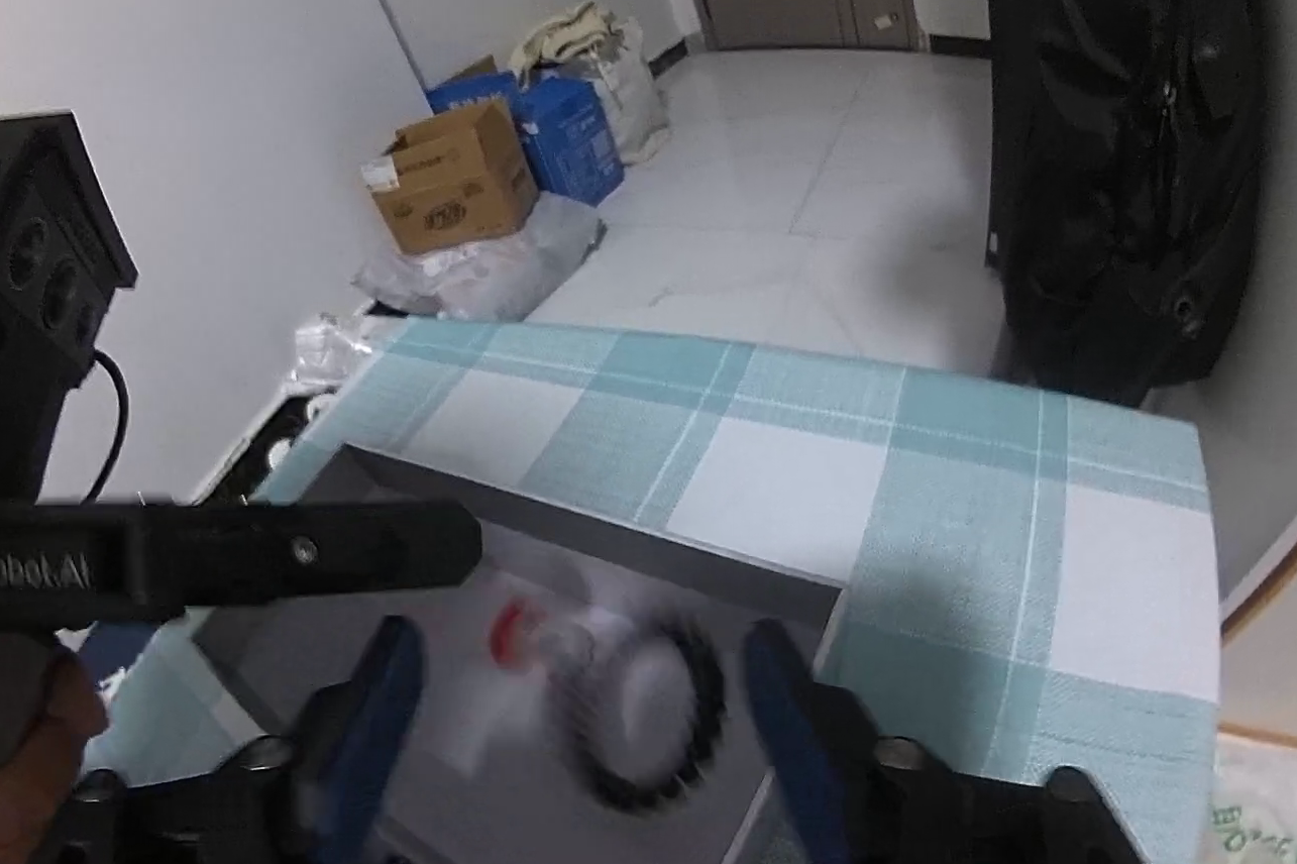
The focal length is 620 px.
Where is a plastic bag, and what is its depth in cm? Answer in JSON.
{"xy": [490, 277], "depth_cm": 103.2}
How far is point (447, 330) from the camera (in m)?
0.36
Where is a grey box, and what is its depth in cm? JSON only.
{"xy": [490, 810], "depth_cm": 16.6}
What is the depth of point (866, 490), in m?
0.21
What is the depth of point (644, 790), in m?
0.16
